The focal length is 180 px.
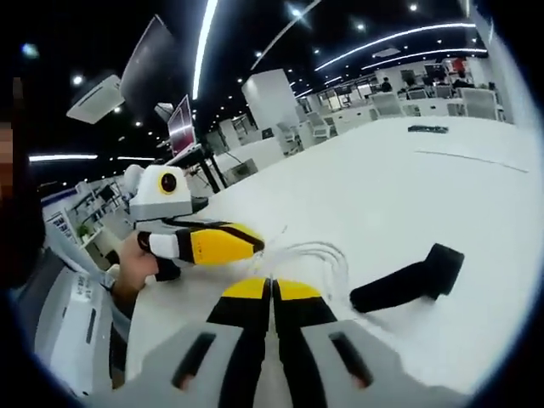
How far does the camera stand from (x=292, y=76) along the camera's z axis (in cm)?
471.6

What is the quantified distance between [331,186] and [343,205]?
0.071 metres

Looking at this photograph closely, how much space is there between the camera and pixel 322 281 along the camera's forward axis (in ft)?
0.443

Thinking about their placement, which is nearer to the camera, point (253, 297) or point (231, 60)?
point (253, 297)

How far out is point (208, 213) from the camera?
415 mm

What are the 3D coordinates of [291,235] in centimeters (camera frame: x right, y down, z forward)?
(2.5, 4.0, 21.4)

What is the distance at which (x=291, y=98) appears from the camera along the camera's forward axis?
4377mm

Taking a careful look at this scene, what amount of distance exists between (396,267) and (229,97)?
6009 millimetres

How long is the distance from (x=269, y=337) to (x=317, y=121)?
347.6cm

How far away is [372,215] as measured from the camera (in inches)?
7.16

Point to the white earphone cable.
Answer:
[316, 255]

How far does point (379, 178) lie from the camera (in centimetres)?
24.7

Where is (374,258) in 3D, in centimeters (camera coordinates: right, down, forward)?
(8.9, 4.9, 13.1)

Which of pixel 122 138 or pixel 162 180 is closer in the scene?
pixel 162 180

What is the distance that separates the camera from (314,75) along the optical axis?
463.8 centimetres

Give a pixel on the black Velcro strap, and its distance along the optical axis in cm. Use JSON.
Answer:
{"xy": [410, 281], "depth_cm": 6.6}

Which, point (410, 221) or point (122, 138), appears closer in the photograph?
point (410, 221)

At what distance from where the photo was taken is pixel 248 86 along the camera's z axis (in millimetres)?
4258

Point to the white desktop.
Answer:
[442, 195]

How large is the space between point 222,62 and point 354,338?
4.449m
